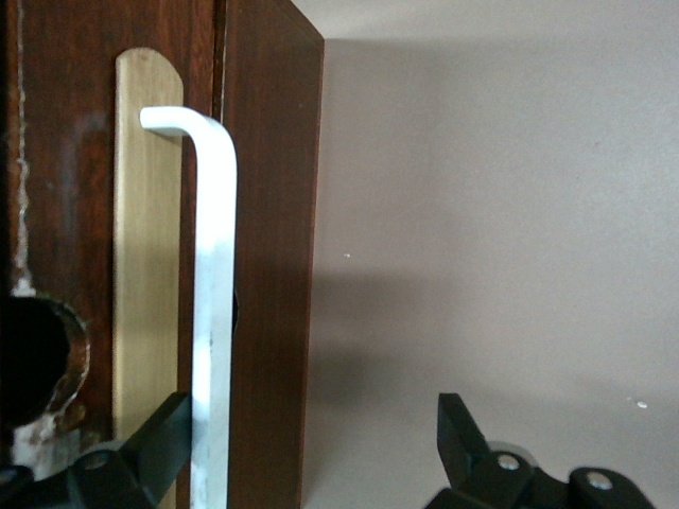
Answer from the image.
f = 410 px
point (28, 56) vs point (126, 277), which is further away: point (126, 277)
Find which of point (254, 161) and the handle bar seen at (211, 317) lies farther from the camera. point (254, 161)
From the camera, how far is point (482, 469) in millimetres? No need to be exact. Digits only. 103
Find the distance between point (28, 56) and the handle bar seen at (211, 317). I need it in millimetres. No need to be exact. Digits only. 89
